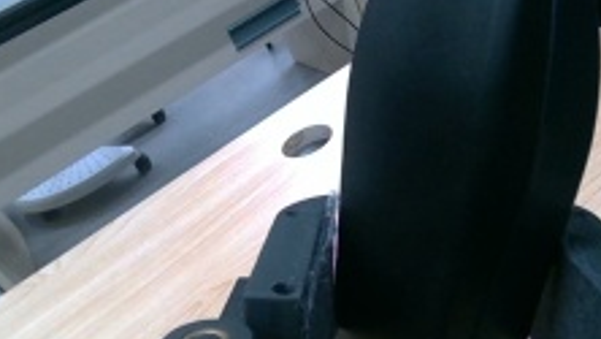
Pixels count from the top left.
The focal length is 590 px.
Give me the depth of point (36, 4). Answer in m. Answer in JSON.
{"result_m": 1.065}

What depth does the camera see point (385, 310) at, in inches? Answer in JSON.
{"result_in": 3.4}

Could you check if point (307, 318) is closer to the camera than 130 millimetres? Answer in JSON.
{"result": true}

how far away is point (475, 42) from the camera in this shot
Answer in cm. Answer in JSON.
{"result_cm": 7.3}

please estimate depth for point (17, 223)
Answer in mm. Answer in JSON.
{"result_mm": 2014}

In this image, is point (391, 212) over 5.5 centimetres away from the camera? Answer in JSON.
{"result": true}

